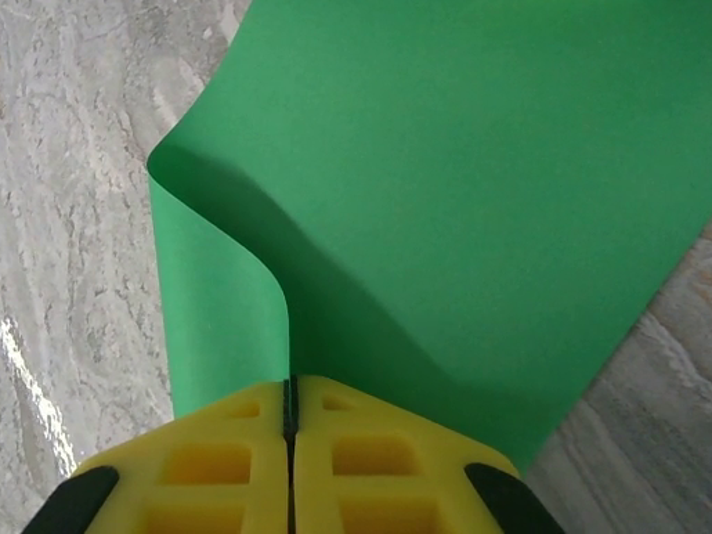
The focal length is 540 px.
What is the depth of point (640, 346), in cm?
8.2
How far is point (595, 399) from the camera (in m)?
0.084
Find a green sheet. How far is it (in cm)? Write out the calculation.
Position in the image: (444, 166)
Endpoints: (158, 146), (688, 246)
Apparent span = √((688 − 158)² + (246 − 146)²) = 539 px
True span ≈ 10.5 cm
Distance = focal length × true span / apparent span = 540 × 10.5 / 539 = 10.5 cm
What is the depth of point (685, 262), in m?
0.081
